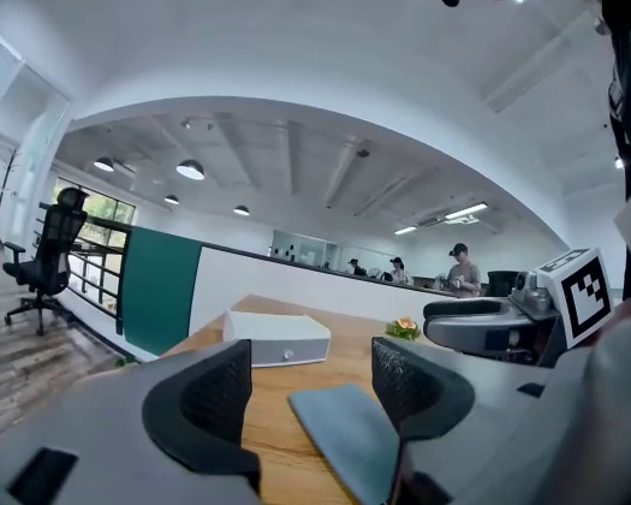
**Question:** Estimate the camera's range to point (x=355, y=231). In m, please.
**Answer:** 5.79 meters

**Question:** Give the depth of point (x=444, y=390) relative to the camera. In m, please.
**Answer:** 0.04 meters

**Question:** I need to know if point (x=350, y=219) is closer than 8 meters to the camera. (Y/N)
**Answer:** Y

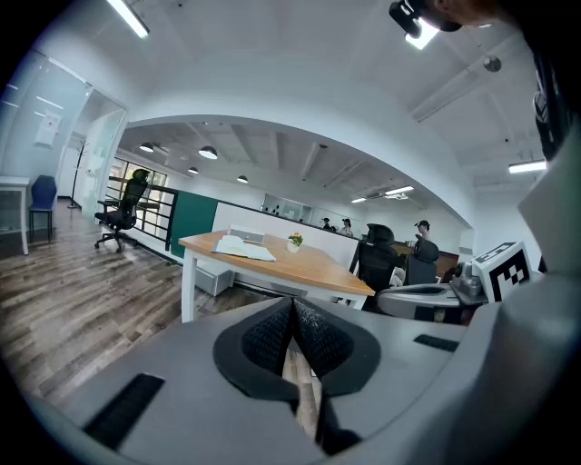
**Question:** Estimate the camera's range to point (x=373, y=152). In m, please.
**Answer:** 1.63 meters

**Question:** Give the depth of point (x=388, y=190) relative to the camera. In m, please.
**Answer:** 4.33 meters

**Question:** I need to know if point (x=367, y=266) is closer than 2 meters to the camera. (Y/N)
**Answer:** Y

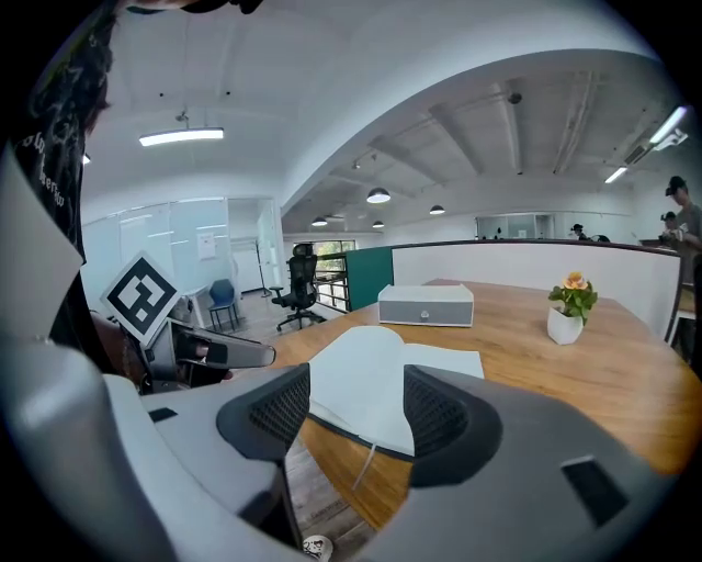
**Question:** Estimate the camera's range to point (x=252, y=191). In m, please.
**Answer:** 2.78 meters

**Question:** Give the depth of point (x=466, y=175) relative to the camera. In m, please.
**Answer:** 4.09 meters

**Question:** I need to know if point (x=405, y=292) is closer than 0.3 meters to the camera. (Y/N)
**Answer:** N

